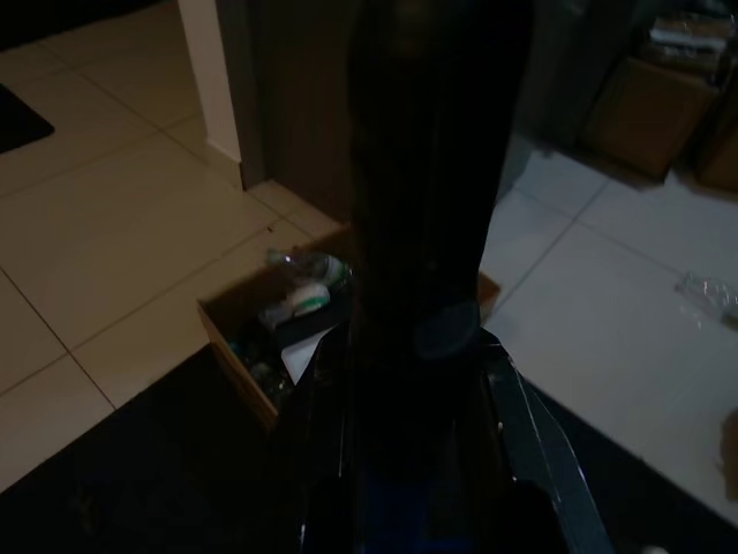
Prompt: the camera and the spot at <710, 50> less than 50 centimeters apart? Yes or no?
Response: No

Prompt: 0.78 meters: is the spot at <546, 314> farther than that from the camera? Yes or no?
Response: Yes

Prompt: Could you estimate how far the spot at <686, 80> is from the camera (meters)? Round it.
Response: Roughly 1.16 meters.

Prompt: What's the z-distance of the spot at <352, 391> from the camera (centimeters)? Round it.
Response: I'd say 7 centimeters.

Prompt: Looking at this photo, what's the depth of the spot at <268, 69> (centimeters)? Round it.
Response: It's about 98 centimeters away.

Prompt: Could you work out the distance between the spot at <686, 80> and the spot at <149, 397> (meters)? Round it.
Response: roughly 1.43 meters

